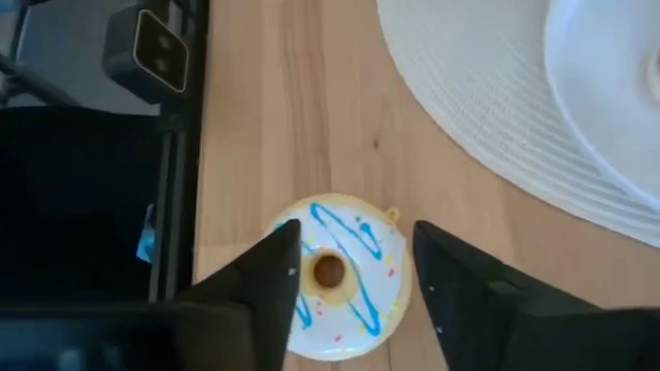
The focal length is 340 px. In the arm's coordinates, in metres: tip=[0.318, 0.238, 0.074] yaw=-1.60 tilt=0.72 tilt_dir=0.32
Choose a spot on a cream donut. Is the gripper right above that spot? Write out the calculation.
Cream donut: pixel (339, 278)
Spot straight below the gripper: (386, 256)
Offset right in the image: about -0.024 m
Offset up in the image: about -0.010 m
Image right, in the arm's axes = (cos(yaw), sin(yaw)) = (cos(-1.60), sin(-1.60)) = (-0.029, -1.000)
Image up, in the arm's axes = (-sin(yaw), cos(yaw)) = (1.000, -0.029)
Move = offset right * image right + offset up * image up = -0.024 * (-0.029, -1.000) + (-0.010) * (1.000, -0.029) = (-0.009, 0.024) m
Target = tip + move = (0.318, 0.238) + (-0.009, 0.024) = (0.309, 0.262) m
Distance to move = sqrt((-0.009)^2 + 0.024^2) = 0.026 m
Lined up (within 0.02 m)? 0.026 >= 0.02, so no
